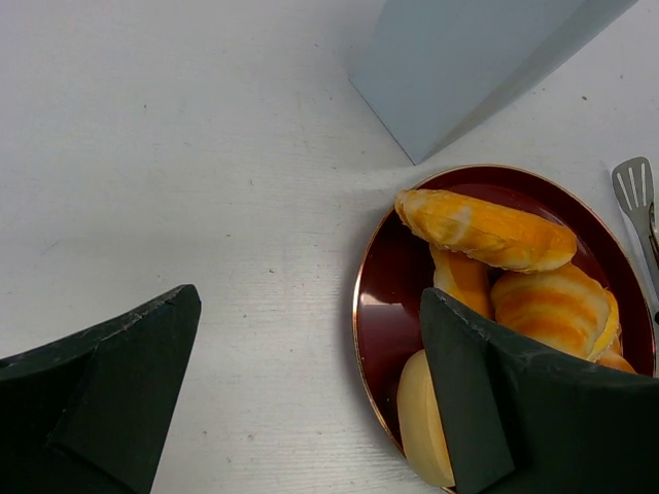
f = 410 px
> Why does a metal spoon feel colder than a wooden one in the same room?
Metal conducts heat away from your hand faster than wood does.
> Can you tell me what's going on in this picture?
A gripper's two dark fingers hover over a whitish surface with a round dark red dish of bread-like items, a pale grey-blue boxy object and a slotted utensil nearby.
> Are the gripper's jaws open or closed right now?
They are open.
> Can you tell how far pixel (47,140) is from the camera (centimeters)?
32.8 centimeters
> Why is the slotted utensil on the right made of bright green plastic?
It isn't green; the slotted utensil is grey and looks metallic.
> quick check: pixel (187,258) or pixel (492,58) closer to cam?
pixel (492,58)
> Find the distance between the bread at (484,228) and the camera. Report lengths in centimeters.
25.3 centimeters
